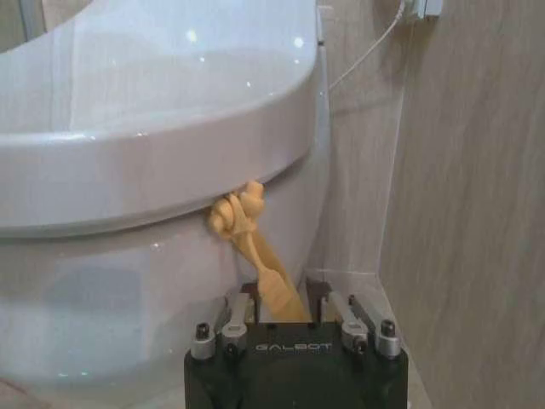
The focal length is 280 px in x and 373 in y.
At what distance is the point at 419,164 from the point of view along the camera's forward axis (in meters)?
0.72

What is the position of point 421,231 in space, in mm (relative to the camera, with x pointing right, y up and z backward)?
(367, -42, -682)

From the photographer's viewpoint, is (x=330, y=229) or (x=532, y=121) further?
(x=330, y=229)

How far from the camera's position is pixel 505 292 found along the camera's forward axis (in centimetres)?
41.5

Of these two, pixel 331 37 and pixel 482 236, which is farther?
pixel 331 37

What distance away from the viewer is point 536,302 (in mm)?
363

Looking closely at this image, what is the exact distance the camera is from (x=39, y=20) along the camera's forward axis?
30.17 inches

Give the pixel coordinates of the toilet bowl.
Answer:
[111, 282]

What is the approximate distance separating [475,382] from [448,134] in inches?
14.58

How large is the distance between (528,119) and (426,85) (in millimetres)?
336

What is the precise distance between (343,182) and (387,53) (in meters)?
0.28

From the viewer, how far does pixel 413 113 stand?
2.409 feet

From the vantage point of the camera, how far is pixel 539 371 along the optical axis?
1.162 ft

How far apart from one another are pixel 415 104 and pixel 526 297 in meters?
0.46

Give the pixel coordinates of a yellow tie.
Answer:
(255, 247)

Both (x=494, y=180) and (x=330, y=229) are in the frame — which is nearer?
(x=494, y=180)

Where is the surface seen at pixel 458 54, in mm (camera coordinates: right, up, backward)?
(387, 243, -569)

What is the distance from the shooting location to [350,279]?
0.83 m

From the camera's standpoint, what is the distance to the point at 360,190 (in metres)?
0.79
